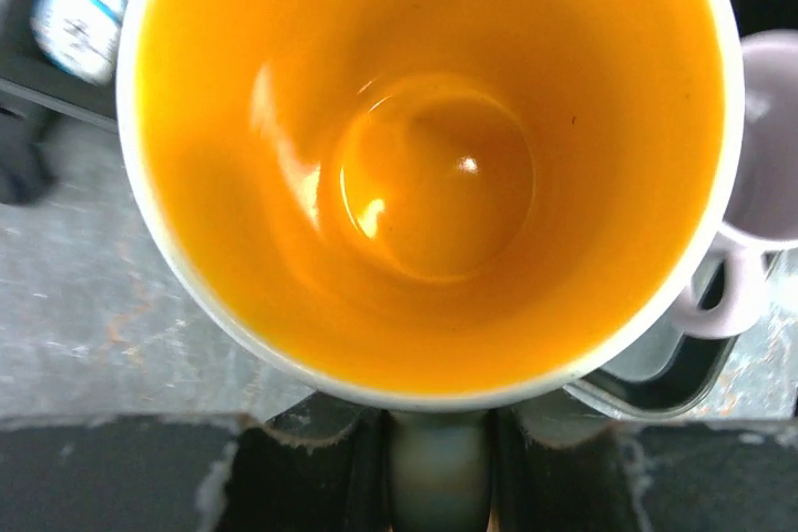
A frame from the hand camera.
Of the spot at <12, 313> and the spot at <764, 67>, the spot at <764, 67> is higher.
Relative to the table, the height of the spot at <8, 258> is 0.0 centimeters.
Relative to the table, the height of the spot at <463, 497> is 18.8 centimeters.
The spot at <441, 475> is 18.9 centimeters above the table.
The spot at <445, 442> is 18.9 centimeters above the table.
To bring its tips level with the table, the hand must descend 13.0 centimeters.
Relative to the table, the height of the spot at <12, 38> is 4.9 centimeters.
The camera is 27.9 centimeters above the table.
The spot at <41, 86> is 5.2 centimeters above the table.
